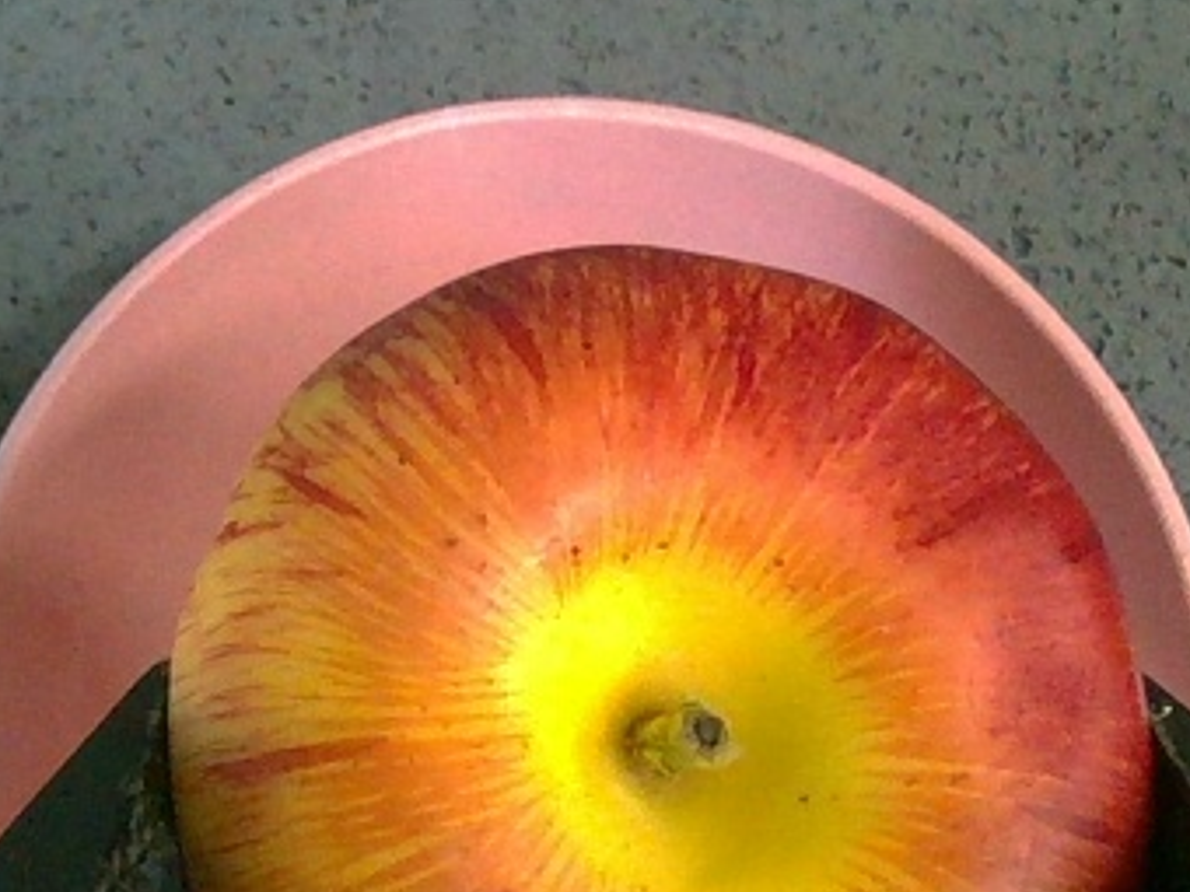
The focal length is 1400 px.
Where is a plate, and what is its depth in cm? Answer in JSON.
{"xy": [33, 540], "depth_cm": 14.8}
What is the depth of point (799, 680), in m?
0.08
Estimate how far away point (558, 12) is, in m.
0.24
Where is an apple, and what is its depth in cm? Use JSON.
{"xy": [663, 718], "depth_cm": 8.1}
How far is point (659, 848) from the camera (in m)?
0.08
